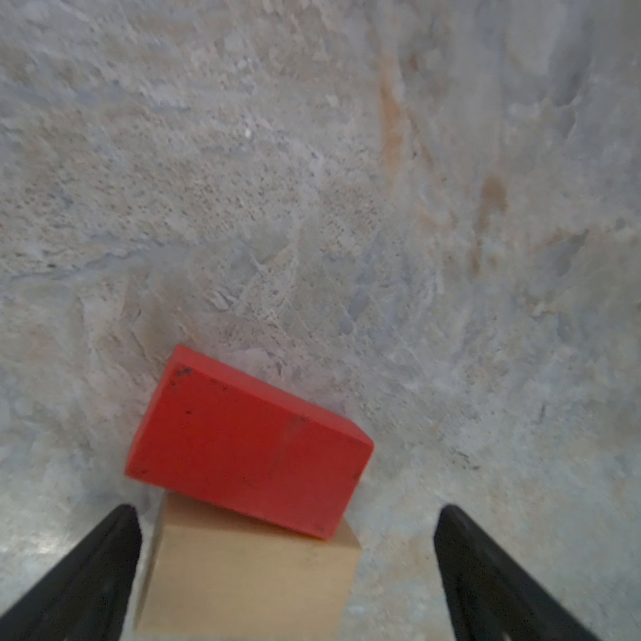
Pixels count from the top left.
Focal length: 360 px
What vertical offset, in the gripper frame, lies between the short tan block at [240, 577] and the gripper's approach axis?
down 0.018 m
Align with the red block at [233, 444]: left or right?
left
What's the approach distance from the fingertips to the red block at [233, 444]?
0.007 m
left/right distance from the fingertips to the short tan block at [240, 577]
left 0.015 m
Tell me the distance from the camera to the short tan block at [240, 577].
0.101 m
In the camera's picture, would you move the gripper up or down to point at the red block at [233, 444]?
up
